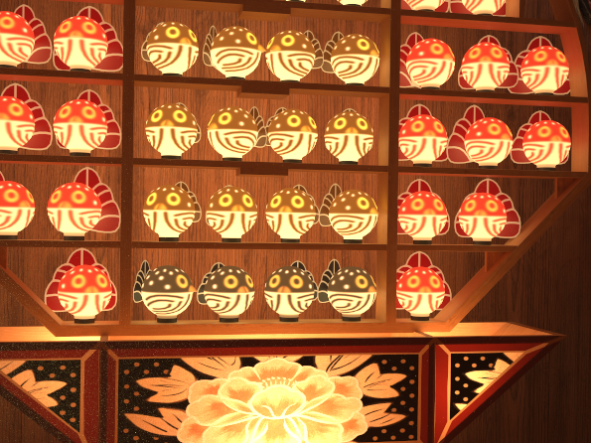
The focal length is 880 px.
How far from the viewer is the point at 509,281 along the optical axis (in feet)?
10.5

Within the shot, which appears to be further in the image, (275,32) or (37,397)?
(275,32)

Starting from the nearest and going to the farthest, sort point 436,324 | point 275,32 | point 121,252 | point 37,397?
1. point 37,397
2. point 121,252
3. point 436,324
4. point 275,32

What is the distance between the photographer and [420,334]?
241 cm

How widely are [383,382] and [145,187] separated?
43.6 inches

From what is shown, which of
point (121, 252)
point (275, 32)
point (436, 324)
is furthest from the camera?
point (275, 32)

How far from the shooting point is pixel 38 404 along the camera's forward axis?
2.15 meters

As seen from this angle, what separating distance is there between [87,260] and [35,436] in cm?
80

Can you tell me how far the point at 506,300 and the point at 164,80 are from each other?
1.56 metres

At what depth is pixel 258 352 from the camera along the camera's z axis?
7.40 feet

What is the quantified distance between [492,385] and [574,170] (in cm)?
73

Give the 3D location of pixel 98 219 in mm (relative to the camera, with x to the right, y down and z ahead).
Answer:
(-523, -6, 2348)

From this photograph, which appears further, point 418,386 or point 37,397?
point 418,386

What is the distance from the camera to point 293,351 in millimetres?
2274

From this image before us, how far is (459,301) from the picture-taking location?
254 centimetres

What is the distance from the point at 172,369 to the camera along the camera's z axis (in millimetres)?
2215

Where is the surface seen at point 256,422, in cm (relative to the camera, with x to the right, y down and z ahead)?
(-10, 52, 226)

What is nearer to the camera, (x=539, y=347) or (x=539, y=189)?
(x=539, y=347)

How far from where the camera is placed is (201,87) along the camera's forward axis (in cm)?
242

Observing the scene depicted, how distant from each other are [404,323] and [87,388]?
34.6 inches

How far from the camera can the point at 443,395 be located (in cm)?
235

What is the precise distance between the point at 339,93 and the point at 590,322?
145 centimetres

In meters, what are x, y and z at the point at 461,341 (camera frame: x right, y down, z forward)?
(0.45, 0.32, 2.36)
